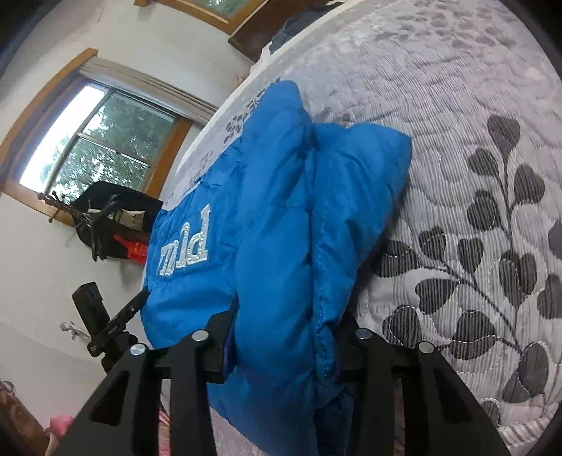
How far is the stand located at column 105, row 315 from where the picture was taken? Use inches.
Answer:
About 10.7 in
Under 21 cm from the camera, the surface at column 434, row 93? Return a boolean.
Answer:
True
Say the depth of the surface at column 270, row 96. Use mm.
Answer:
About 141 mm
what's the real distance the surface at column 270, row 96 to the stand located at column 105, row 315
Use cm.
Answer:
About 41.5 cm
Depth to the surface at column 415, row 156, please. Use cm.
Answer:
About 11.1 cm
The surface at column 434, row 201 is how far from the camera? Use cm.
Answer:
About 9.6 cm
